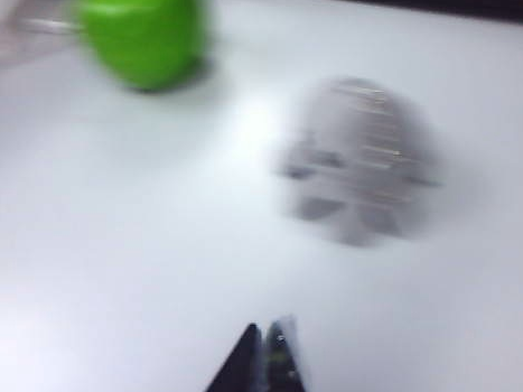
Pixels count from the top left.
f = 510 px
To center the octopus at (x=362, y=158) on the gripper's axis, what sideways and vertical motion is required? right 30 mm, down 47 mm
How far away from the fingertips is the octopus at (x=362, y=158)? around 136 mm
